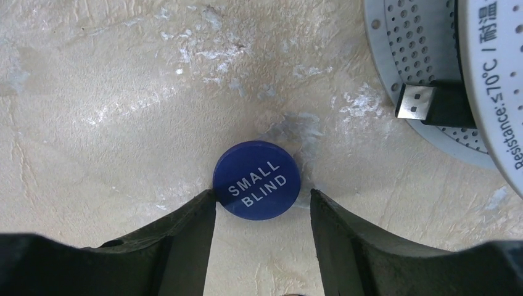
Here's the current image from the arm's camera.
how far ahead along the gripper direction is the white perforated disc at [411, 36]
0.03 m.
What's the horizontal offset of the white perforated disc at [411, 36] from the tool tip in this view?
Right: 0.07 m.
Is the pointing axis of your fingers within 0.03 m of the blue SMALL BLIND button at [256, 183]?
Yes.
